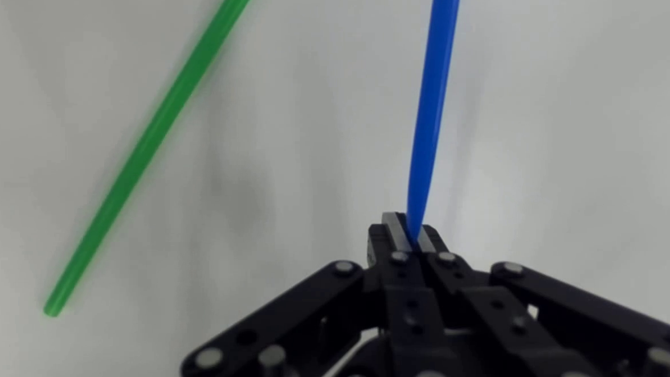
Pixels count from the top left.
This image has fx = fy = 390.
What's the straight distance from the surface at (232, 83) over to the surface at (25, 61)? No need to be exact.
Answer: 3 inches
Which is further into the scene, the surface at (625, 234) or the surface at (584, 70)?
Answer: The surface at (625, 234)
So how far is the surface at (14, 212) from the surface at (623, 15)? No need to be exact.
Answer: 13 inches
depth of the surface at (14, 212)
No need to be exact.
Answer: 7 inches
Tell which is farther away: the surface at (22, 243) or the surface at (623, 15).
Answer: The surface at (623, 15)
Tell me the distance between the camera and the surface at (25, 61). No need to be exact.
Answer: 6 inches
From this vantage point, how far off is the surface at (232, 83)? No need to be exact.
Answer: 7 inches
